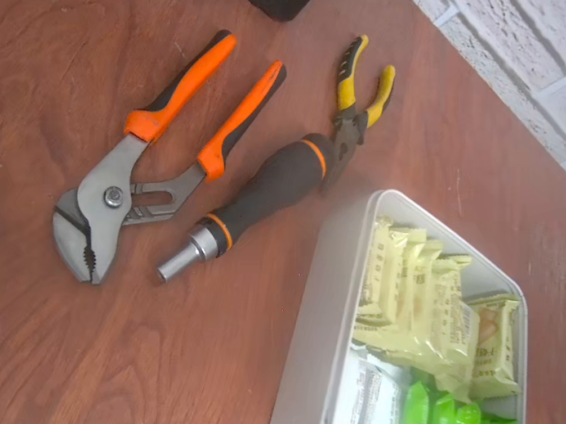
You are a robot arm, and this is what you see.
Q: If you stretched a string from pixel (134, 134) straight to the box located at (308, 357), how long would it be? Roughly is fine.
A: 0.17 metres
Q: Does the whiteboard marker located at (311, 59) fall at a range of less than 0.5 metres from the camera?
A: I'd need a view that shows the whiteboard marker, and this one doesn't.
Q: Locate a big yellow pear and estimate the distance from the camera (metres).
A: I can't answer that: there isn't a big yellow pear in the photo.
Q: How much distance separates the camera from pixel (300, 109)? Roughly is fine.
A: 0.32 metres
